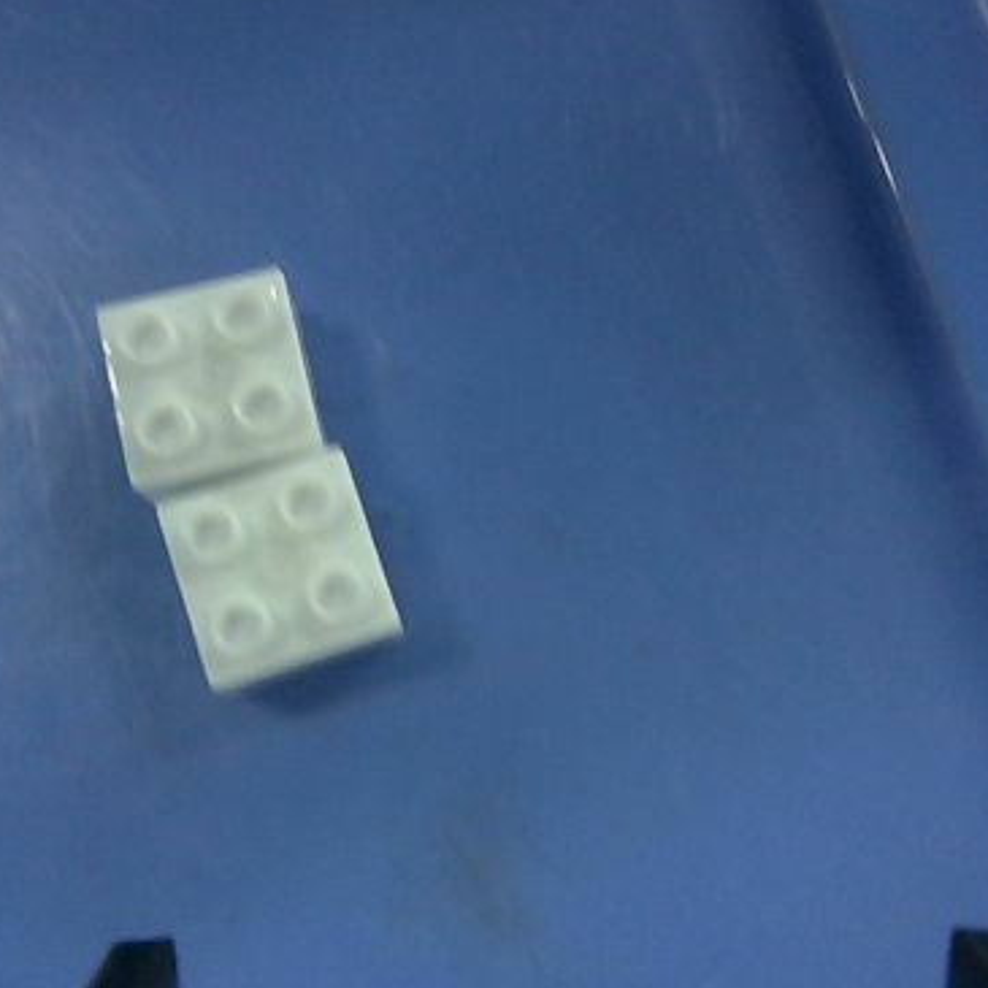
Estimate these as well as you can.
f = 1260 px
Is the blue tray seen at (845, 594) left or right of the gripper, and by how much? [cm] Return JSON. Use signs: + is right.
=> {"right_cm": 5.6}
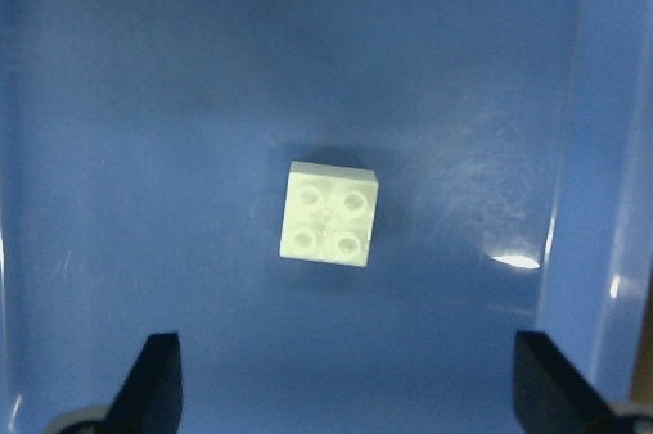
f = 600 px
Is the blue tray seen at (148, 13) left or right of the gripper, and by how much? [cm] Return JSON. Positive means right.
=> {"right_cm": -7.1}
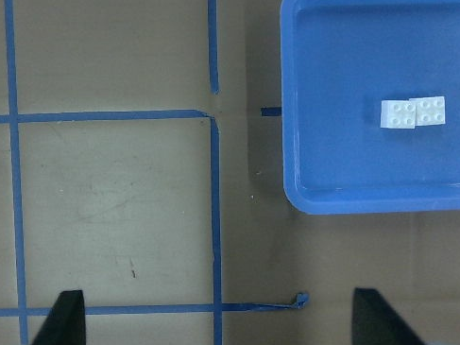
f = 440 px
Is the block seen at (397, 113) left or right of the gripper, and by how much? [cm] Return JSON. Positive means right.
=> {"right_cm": 22.8}
